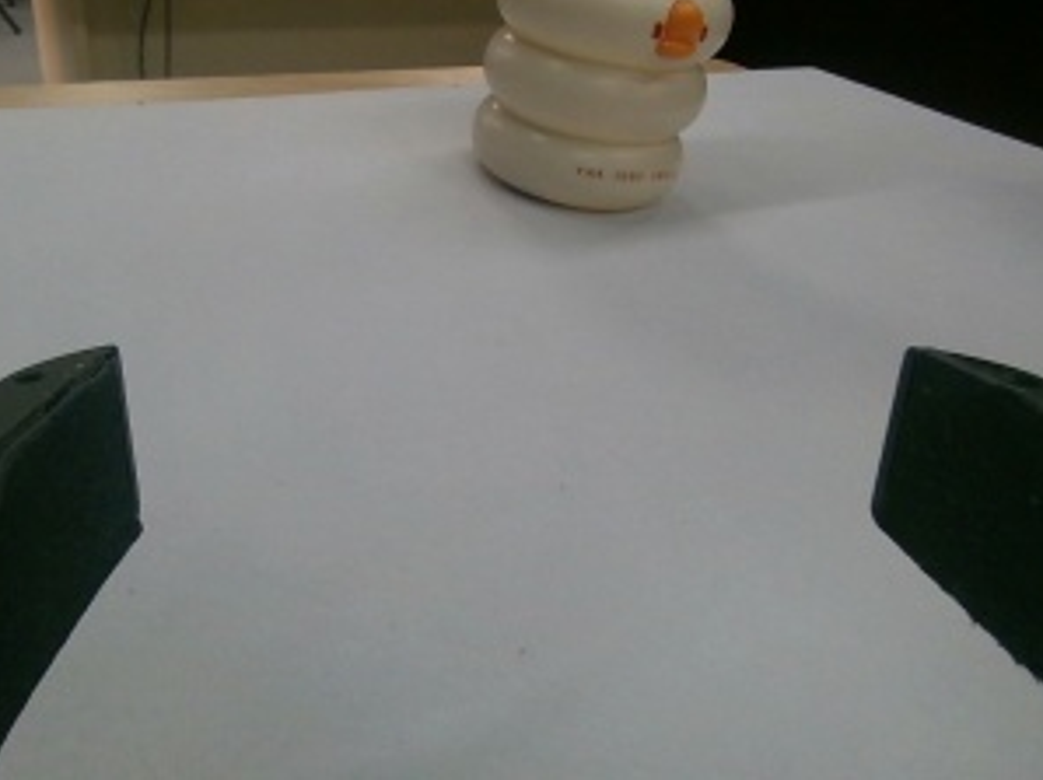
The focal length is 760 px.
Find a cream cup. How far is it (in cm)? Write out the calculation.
Position in the image: (610, 106)
Edges: (488, 73), (698, 114)
Size in pixels = √((698 - 488)² + (114 - 73)²) = 214 px
Actual size ≈ 9.5 cm
Distance = focal length × actual size / size in pixels = 760 × 9.5 / 214 = 33.7 cm
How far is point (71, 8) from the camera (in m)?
1.39
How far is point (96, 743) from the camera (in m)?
0.14
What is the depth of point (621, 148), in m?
0.33
